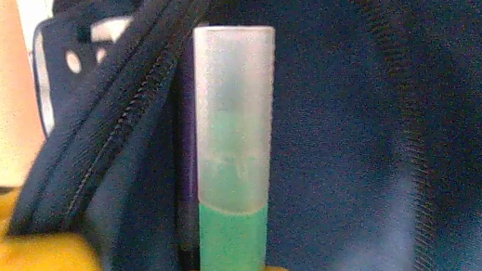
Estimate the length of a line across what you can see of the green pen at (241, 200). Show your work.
Physical span: about 1.6 cm
Endpoints: (199, 200), (267, 200)
Apparent span = 267 - 199 = 68 px
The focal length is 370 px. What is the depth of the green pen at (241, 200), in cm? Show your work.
Depth = focal length * physical span / apparent span = 370 * 1.6 / 68 = 8.7 cm
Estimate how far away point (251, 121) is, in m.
0.078
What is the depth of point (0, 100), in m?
0.615
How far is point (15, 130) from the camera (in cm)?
62.5
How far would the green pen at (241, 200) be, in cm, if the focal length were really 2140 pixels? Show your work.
Depth = focal length * physical span / apparent span = 2140 * 1.6 / 68 = 50.4 cm
